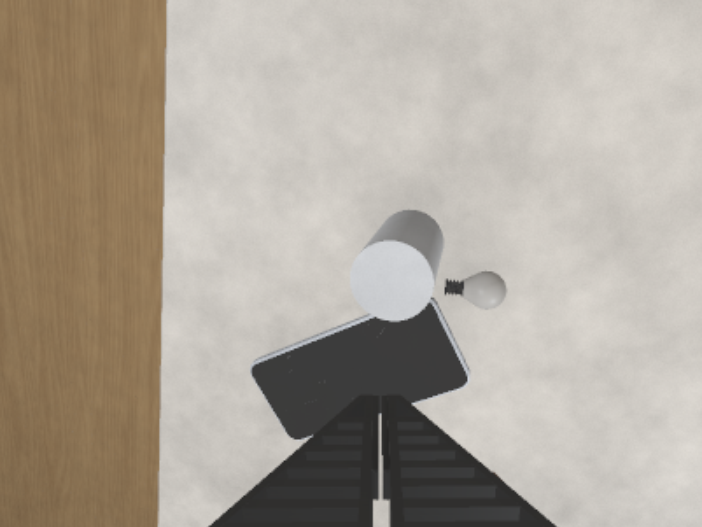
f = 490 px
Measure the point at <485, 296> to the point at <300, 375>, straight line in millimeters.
around 158 mm
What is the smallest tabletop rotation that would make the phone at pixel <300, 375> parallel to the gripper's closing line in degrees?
around 26°
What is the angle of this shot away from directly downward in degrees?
around 22°
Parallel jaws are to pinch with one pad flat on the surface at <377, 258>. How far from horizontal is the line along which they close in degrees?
around 90°
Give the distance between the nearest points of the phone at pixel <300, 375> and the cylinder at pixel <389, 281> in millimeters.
around 15 mm
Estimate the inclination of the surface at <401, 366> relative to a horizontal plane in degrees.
around 0°
